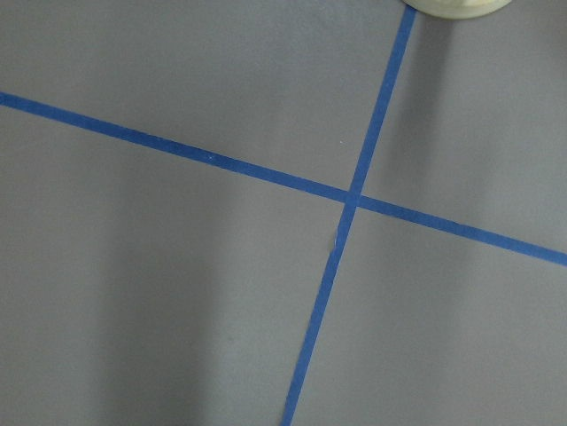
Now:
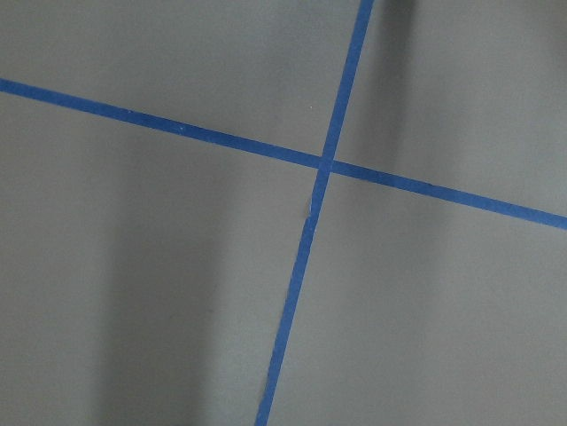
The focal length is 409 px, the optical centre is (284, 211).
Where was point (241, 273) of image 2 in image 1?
[264, 303]
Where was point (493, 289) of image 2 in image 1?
[511, 328]
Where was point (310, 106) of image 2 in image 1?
[340, 141]
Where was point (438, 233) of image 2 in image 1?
[460, 271]
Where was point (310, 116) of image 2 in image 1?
[339, 151]
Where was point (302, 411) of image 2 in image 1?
out of view
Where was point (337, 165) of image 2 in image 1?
[365, 200]
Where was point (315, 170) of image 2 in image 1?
[342, 205]
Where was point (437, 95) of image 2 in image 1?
[465, 135]
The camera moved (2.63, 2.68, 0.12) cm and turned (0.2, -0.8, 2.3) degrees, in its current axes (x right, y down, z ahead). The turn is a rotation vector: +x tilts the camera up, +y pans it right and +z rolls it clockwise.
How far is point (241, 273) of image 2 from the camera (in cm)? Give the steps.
In image 1: (264, 303)
Lens distortion: small
Corrected for the turn = (264, 303) rotated by (-0.2, 0.8, -2.3) degrees = (273, 305)
Shift in x = 273 - 241 = 32 px
Pixels from centre = 273 - 284 = -11 px
Depth = (focal length × move right - pixels from centre × move ahead) / shift = (409 × 2.63 - (-11) × 0.12) / 32 = (1075.67 - (-1.32)) / 32 = 1076.99 / 32 = 33.7 cm
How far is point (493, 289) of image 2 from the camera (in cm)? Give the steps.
In image 1: (511, 328)
Lens distortion: small
Corrected for the turn = (511, 328) rotated by (-0.2, 0.8, -2.3) degrees = (523, 321)
Shift in y = 321 - 289 = 32 px
Pixels from centre = 321 - 211 = 110 px
Depth = (focal length × move down - pixels from centre × move ahead) / shift = (409 × 2.68 - 110 × 0.12) / 32 = (1096.12 - 13.2) / 32 = 1082.92 / 32 = 33.8 cm
